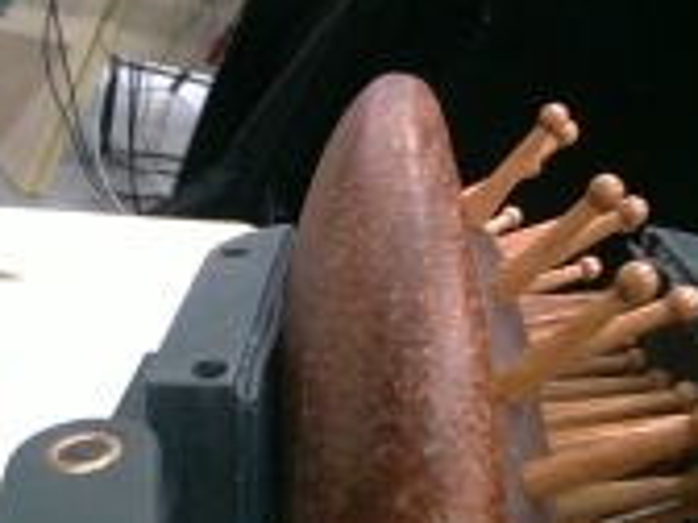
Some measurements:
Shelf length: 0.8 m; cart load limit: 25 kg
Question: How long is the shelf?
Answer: The shelf is 0.8 m long.

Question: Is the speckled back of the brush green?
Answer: No, it's reddish brown.

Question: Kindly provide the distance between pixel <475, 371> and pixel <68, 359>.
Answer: ~396 mm

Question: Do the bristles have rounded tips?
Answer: Yes, they do.

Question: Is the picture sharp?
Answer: No, it's rather soft and blurry.

